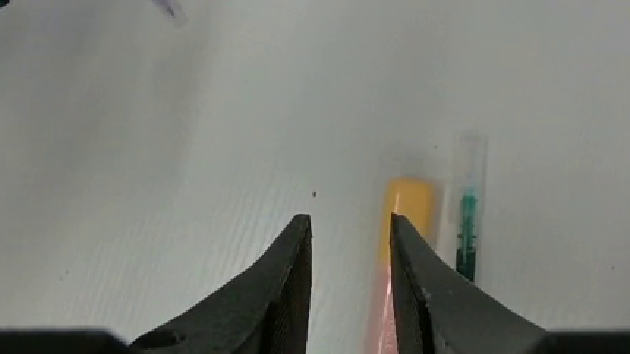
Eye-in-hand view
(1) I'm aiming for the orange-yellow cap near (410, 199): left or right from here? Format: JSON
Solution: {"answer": "right"}
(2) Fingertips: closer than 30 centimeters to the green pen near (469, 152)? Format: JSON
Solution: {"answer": true}
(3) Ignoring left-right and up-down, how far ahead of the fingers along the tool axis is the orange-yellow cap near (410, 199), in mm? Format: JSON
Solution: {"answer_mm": 82}
